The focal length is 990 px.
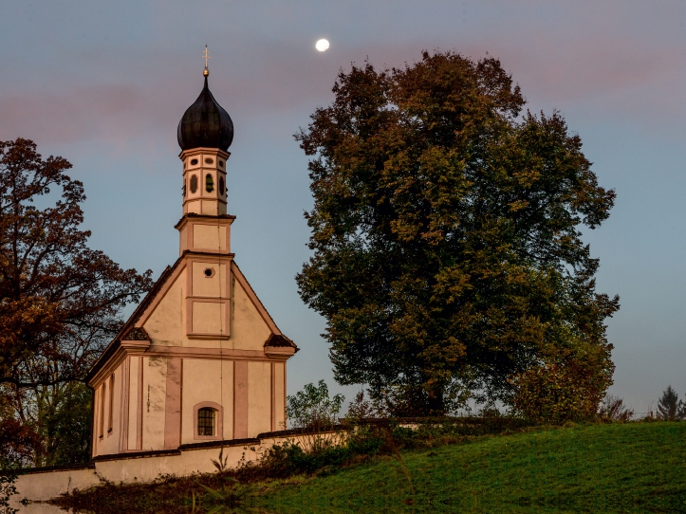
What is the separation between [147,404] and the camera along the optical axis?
3047cm

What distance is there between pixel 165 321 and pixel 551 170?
551 inches

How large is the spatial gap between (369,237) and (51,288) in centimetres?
1236

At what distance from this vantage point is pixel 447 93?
113 ft

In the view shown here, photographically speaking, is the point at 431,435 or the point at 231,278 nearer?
the point at 431,435

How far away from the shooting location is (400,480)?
2028 cm

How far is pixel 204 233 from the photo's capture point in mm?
33244

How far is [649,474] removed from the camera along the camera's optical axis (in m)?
18.0

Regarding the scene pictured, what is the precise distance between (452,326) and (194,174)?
10385mm

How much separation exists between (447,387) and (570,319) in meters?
5.14

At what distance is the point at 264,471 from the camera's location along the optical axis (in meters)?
24.7

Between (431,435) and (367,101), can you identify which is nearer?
(431,435)

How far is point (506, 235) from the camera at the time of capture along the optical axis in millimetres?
32940

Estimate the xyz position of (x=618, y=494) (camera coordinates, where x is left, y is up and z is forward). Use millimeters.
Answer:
(-4783, -4131, 17147)

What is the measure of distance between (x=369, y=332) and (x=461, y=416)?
24.5 ft

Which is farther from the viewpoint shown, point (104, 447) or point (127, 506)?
point (104, 447)

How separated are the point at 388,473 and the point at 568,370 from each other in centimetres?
803

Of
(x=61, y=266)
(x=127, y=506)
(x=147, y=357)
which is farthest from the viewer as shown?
(x=61, y=266)

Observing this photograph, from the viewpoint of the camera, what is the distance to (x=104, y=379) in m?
36.4

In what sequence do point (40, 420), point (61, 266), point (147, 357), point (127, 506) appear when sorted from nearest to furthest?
point (127, 506) → point (147, 357) → point (61, 266) → point (40, 420)

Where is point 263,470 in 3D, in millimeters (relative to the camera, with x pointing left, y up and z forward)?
(1996, -5360, 24761)

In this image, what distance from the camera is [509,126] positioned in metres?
34.1

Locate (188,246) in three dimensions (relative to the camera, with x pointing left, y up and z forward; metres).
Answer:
(5.18, 0.37, 33.09)
